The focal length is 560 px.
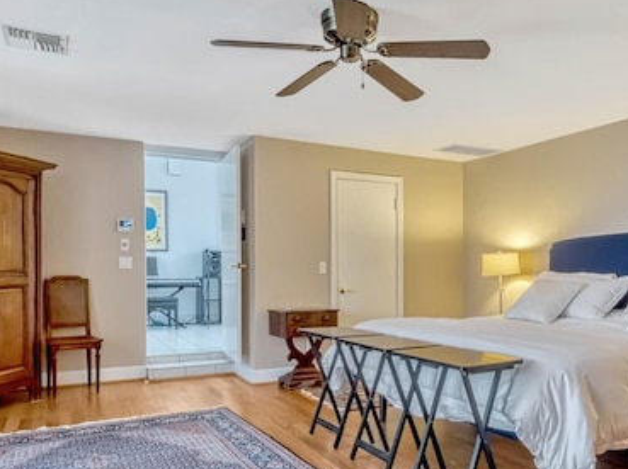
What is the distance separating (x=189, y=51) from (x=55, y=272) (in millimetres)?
2938

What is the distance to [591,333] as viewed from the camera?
334 cm

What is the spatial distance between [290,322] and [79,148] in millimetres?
2552

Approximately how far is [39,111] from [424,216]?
384cm

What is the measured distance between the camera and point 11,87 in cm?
391

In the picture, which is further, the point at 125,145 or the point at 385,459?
the point at 125,145

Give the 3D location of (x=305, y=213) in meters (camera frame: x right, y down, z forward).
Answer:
(-0.08, -0.20, 5.47)

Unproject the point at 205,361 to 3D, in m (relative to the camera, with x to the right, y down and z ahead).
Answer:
(-1.13, 1.34, 5.85)

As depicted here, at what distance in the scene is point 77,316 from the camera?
5.16 m

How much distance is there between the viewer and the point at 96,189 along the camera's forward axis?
5404 mm

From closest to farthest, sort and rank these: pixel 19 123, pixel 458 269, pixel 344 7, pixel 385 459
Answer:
1. pixel 344 7
2. pixel 385 459
3. pixel 19 123
4. pixel 458 269

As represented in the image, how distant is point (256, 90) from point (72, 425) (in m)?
2.61

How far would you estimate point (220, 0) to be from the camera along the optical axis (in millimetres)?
2618

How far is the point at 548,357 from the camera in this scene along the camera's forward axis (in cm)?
259

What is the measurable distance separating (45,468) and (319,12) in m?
2.76

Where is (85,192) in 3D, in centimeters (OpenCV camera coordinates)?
(-213, -38, 536)

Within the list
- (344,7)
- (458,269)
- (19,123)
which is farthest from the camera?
(458,269)

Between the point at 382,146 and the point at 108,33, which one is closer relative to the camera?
the point at 108,33

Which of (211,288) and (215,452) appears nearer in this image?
(215,452)

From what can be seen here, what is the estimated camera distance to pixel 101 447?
3.34 m

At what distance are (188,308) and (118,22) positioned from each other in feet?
23.3

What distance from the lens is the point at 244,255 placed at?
17.8 ft

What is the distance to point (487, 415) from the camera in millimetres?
2530
